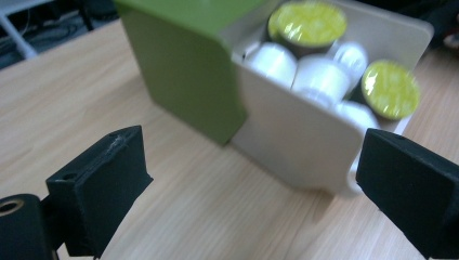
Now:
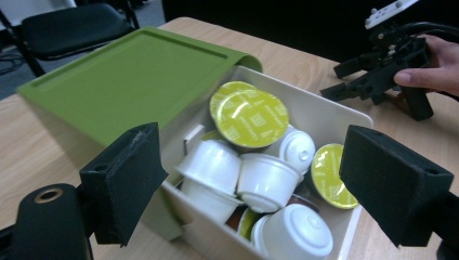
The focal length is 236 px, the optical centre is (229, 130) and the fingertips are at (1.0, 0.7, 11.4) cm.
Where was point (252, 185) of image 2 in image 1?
[308, 82]
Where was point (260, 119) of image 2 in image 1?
[319, 24]
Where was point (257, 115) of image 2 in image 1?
[316, 21]
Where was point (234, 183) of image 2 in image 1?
[290, 81]
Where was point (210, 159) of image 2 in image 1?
[270, 58]
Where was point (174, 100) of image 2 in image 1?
[242, 4]
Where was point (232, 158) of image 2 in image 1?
[290, 60]
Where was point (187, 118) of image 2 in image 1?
[248, 32]
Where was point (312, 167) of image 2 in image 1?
[363, 78]
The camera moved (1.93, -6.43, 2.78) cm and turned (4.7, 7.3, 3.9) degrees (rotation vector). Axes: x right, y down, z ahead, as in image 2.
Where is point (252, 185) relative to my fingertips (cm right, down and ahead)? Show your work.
Match in image 1: (308, 82)
Lens distortion: small
With the camera's turn undone = (308, 82) rotated by (-4.7, -7.3, -3.9) degrees = (272, 99)
Parallax in y = 99 - 185 = -86 px
Pixels from centre = 99 - 130 = -31 px
Depth = (focal length · move down - pixels from centre · move ahead) / parallax = (236 · (-6.43) - (-31) · 2.78) / (-86) = (-1517.48 - (-86.18)) / (-86) = -1431.3 / (-86) = 16.6 cm
Right of the camera = (x - centre x) · depth / focal length = (252 - 229) · 16.6 / 236 = 1.6 cm
Down from the camera = (y - centre y) · depth / focal length = (185 - 130) · 16.6 / 236 = 3.9 cm
From the fingertips = (right, down, depth) - fingertips = (1.6, 3.9, 16.6) - (1.0, 0.7, 11.4) = (0.6, 3.2, 5.2) cm
Would closing now pinch that exact spot? no
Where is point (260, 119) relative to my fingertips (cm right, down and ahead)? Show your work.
Match in image 1: (319, 24)
Lens distortion: small
With the camera's turn undone = (319, 24) rotated by (-4.7, -7.3, -3.9) degrees = (278, 45)
Parallax in y = 45 - 119 = -74 px
Pixels from centre = 45 - 130 = -85 px
Depth = (focal length · move down - pixels from centre · move ahead) / parallax = (236 · (-6.43) - (-85) · 2.78) / (-74) = (-1517.48 - (-236.3)) / (-74) = -1281.18 / (-74) = 17.3 cm
Right of the camera = (x - centre x) · depth / focal length = (260 - 229) · 17.3 / 236 = 2.3 cm
Down from the camera = (y - centre y) · depth / focal length = (119 - 130) · 17.3 / 236 = -0.8 cm
From the fingertips = (right, down, depth) - fingertips = (2.3, -0.8, 17.3) - (1.0, 0.7, 11.4) = (1.3, -1.5, 5.9) cm
Would closing now pinch that exact spot? no
